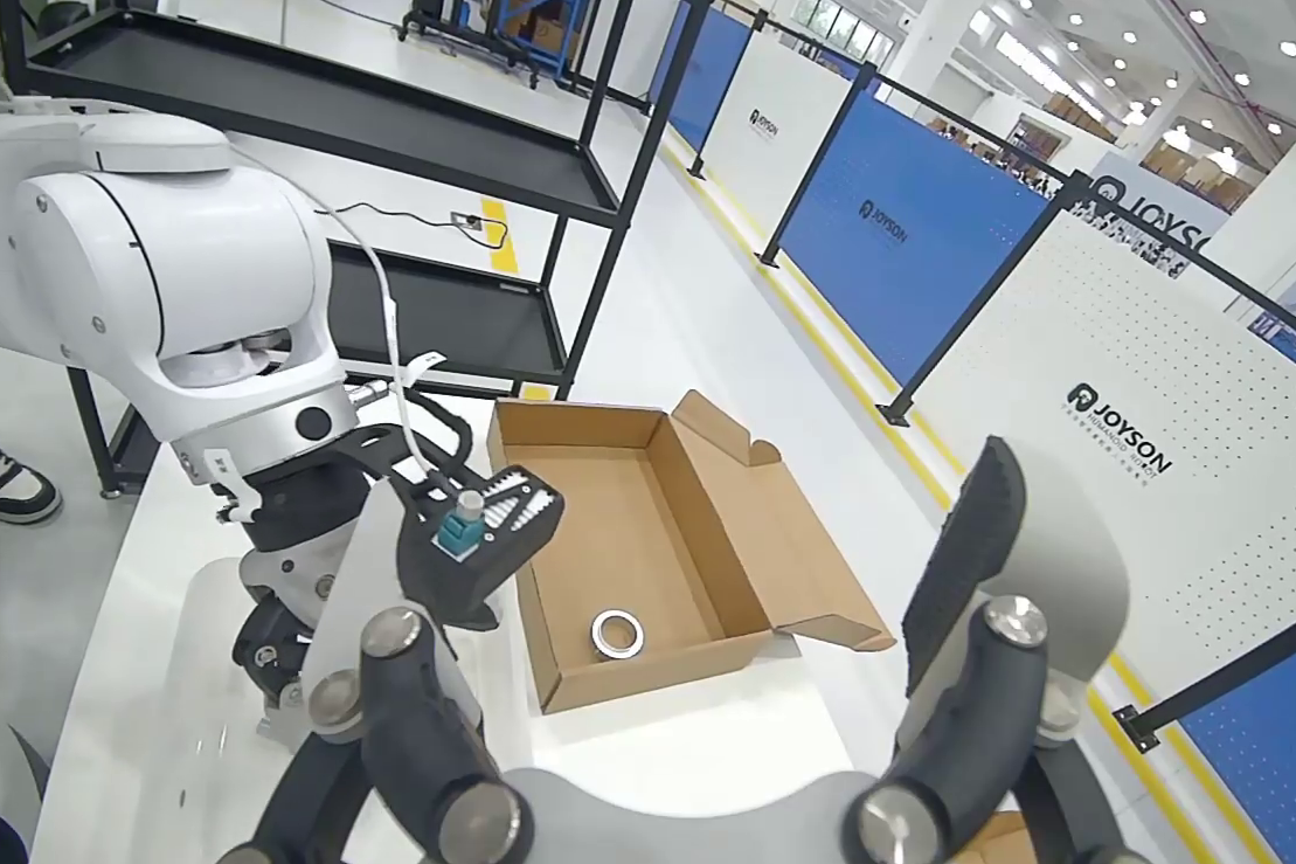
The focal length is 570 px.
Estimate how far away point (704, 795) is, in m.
0.458
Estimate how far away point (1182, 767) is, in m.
1.451
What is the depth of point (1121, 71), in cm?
361.5
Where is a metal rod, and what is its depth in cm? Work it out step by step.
Pixel: (865, 73)
Edge pixels: (765, 263), (870, 63)
Size in pixels = sqrt((870 - 765)^2 + (263 - 63)^2) = 226 px
Real size ≈ 100.1 cm
Depth = focal length * real size / size in pixels = 570 * 100.1 / 226 = 252.5 cm
